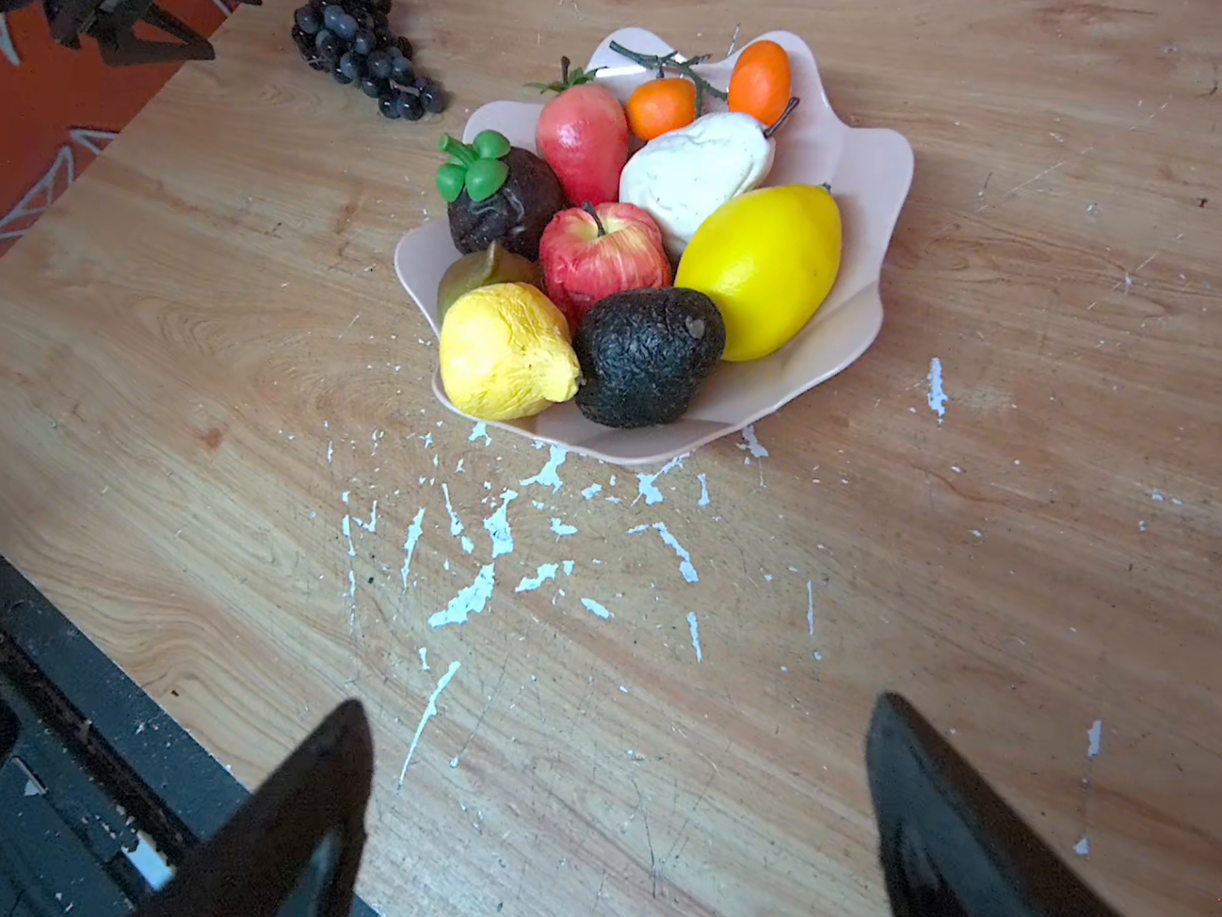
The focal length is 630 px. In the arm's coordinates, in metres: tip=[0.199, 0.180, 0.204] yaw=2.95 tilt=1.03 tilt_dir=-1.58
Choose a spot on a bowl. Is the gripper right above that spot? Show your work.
Bowl: pixel (864, 171)
Spot straight below the gripper: (749, 751)
Error right in the image ≈ 0.084 m
Error up in the image ≈ 0.226 m
Image right, in the arm's axes = (cos(yaw), sin(yaw)) = (cos(2.95), sin(2.95)) = (-0.982, 0.190)
Image up, in the arm's axes = (-sin(yaw), cos(yaw)) = (-0.190, -0.982)
Move = error right * image right + error up * image up = 0.084 * (-0.982, 0.190) + 0.226 * (-0.190, -0.982) = (-0.125, -0.206) m
Target = tip + move = (0.199, 0.180) + (-0.125, -0.206) = (0.074, -0.026) m
Length of the move = sqrt((-0.125)^2 + (-0.206)^2) = 0.241 m
Lined up (within 0.02 m)? 0.241 >= 0.02, so no
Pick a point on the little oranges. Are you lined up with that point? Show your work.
Little oranges: pixel (662, 105)
Spot straight below the gripper: (749, 751)
Error right in the image ≈ -0.009 m
Error up in the image ≈ 0.284 m
Image right, in the arm's axes = (cos(yaw), sin(yaw)) = (cos(2.95), sin(2.95)) = (-0.982, 0.190)
Image up, in the arm's axes = (-sin(yaw), cos(yaw)) = (-0.190, -0.982)
Move = error right * image right + error up * image up = -0.009 * (-0.982, 0.190) + 0.284 * (-0.190, -0.982) = (-0.045, -0.281) m
Target = tip + move = (0.199, 0.180) + (-0.045, -0.281) = (0.154, -0.101) m
Length of the move = sqrt((-0.045)^2 + (-0.281)^2) = 0.285 m
Lined up (within 0.02 m)? 0.285 >= 0.02, so no
